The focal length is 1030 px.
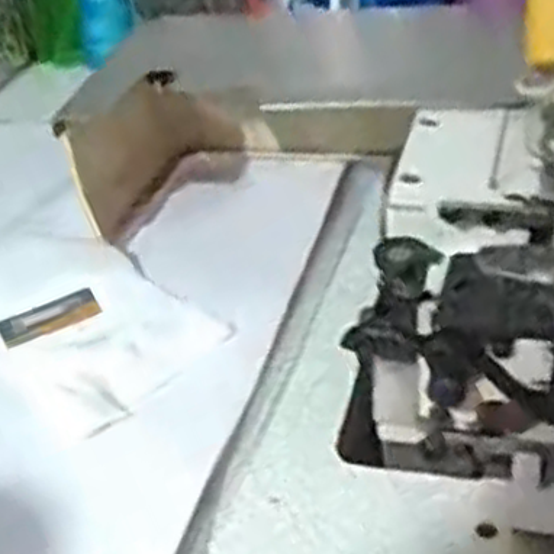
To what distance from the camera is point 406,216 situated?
38.8 cm

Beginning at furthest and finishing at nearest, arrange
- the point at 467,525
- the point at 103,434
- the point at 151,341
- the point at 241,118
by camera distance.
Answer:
the point at 241,118 → the point at 151,341 → the point at 103,434 → the point at 467,525

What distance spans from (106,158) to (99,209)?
4.4 centimetres

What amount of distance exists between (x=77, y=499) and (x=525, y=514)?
0.566 feet

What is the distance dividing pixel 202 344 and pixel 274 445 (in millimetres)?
75

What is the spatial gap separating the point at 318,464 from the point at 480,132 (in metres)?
0.146

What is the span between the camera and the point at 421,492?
1.278 ft

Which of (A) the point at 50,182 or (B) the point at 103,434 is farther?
(A) the point at 50,182

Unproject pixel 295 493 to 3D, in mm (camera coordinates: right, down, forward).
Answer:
(7, 85, 399)

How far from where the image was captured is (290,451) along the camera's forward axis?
418mm

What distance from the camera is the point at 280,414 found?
0.436 m

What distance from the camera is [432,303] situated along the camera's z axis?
0.334 metres

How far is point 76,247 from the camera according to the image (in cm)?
50.5

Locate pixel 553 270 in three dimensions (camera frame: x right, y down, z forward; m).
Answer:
(0.088, -0.002, 0.332)

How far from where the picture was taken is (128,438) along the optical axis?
427 mm

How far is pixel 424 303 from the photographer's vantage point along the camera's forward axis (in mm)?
334

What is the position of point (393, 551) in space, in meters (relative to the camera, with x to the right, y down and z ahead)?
(0.043, 0.100, 0.372)

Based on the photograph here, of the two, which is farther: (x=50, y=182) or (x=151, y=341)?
(x=50, y=182)

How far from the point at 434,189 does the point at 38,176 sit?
0.995ft

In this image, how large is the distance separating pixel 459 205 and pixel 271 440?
12.4 centimetres

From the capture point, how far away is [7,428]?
1.416 ft

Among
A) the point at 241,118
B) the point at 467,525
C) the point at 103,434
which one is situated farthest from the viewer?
the point at 241,118
